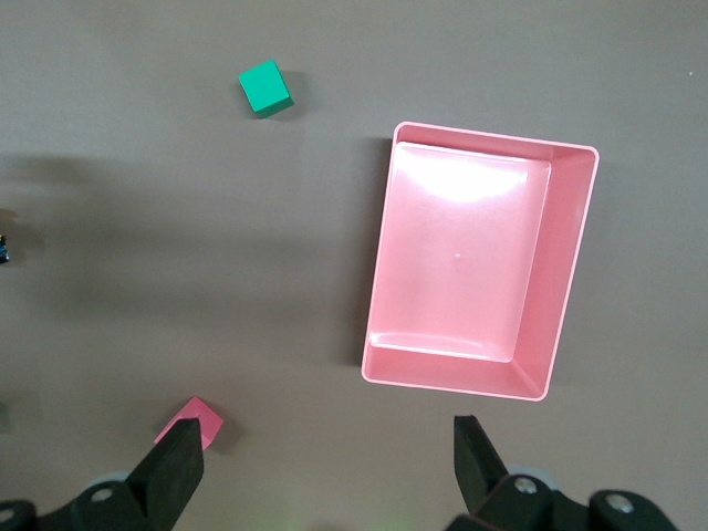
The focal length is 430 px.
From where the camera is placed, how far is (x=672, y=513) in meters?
0.687

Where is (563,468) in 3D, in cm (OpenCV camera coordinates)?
(32.9, 32.1, 67.5)

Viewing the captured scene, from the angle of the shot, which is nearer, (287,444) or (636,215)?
(636,215)

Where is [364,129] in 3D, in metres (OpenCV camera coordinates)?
(0.011, -0.187, 0.583)

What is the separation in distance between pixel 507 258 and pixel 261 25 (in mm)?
461

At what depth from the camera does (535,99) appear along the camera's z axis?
57.4cm

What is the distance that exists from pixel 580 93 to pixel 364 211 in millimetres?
331

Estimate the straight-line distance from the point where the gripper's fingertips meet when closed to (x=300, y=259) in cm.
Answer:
46.4

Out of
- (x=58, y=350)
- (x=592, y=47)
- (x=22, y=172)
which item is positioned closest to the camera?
(x=592, y=47)

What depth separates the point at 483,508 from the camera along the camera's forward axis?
3.79 inches

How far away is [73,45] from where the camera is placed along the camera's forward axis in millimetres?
567

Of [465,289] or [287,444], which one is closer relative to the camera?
[465,289]

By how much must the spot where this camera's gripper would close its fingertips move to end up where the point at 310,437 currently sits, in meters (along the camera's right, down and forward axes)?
(-0.062, 0.207, 0.505)

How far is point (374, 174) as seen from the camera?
1.948 ft

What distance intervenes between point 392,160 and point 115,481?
17.17 inches

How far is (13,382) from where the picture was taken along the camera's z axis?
65.7 centimetres

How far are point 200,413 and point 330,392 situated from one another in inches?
7.73

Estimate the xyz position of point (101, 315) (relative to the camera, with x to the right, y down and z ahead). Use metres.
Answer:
(-0.382, 0.073, 0.636)

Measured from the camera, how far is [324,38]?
0.562 meters

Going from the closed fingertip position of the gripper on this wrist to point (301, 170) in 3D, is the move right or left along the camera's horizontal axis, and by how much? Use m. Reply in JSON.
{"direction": "left", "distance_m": 0.066}

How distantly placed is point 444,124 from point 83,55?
0.494 m

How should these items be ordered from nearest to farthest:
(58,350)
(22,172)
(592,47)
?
(592,47) → (22,172) → (58,350)

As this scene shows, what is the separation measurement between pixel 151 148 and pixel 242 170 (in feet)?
0.429

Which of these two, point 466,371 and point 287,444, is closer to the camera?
point 466,371

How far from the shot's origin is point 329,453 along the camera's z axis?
2.212ft

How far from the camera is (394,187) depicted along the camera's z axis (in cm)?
59.7

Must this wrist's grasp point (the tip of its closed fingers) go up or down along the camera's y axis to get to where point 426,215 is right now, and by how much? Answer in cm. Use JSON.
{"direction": "up", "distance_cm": 13.3}
